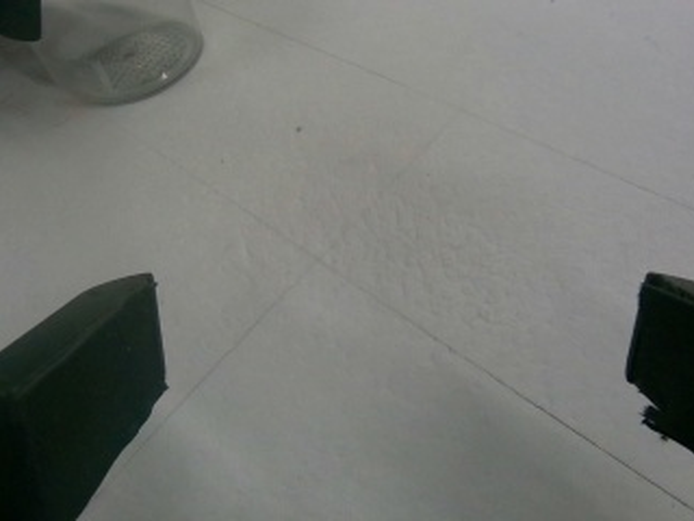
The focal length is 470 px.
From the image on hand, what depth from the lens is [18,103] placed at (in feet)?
0.761

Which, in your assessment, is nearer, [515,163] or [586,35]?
[515,163]

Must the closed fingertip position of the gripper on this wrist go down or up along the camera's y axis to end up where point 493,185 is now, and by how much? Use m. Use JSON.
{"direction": "up", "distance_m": 0.037}

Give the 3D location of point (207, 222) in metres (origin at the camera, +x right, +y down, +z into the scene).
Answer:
(-0.053, -0.015, 0.180)

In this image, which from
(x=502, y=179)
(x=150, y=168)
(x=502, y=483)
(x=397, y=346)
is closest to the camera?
(x=502, y=483)

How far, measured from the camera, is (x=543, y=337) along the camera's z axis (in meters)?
0.143

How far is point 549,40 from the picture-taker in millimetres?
219

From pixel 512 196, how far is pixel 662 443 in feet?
0.296

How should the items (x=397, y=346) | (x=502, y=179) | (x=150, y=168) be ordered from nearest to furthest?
1. (x=397, y=346)
2. (x=502, y=179)
3. (x=150, y=168)

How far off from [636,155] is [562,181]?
3.2 cm

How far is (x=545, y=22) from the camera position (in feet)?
0.743

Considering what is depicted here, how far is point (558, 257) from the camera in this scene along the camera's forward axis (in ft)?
0.517

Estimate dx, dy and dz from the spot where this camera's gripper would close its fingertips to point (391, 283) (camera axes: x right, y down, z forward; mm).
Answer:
(5, -1, 46)

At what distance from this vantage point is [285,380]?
0.144 m

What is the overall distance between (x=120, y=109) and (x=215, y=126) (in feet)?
0.171

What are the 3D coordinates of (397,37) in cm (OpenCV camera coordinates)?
(2.5, -10.9, 23.0)

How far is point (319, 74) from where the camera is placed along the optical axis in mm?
221

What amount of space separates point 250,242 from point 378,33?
133mm

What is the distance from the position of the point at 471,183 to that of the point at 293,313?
3.26 inches

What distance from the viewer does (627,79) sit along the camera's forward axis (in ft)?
0.657

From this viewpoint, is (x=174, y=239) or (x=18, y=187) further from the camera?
(x=18, y=187)

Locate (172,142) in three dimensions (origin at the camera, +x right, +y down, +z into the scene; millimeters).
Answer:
(-76, -52, 206)

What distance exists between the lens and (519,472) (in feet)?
0.408

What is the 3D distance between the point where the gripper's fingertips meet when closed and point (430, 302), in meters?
0.045

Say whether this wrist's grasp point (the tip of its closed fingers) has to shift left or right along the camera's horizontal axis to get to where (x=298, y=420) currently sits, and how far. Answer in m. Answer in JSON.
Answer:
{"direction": "left", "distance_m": 0.024}

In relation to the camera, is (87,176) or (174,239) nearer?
(174,239)

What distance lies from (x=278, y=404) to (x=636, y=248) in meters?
0.128
